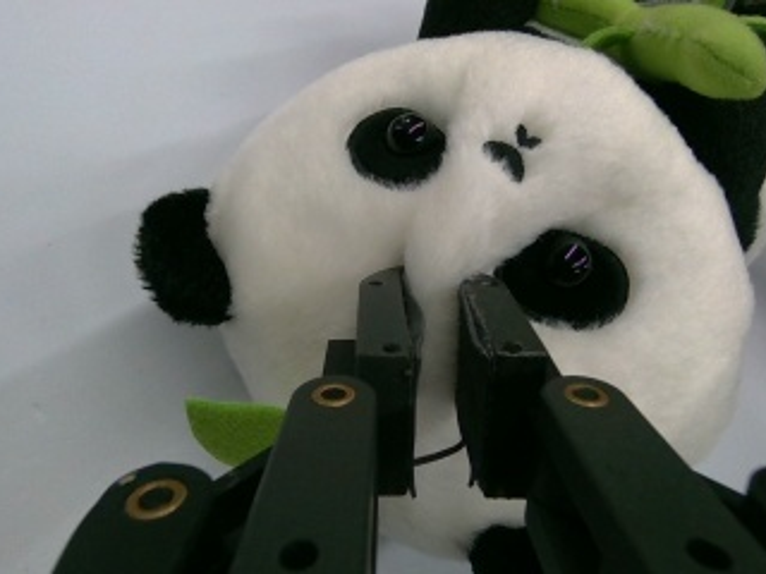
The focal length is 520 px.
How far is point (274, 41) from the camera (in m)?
0.244
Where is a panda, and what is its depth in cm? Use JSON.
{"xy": [477, 154], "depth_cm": 12.2}
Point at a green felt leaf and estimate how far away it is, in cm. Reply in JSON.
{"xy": [235, 426], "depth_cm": 10.2}
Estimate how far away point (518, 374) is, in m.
0.077
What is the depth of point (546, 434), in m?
0.070
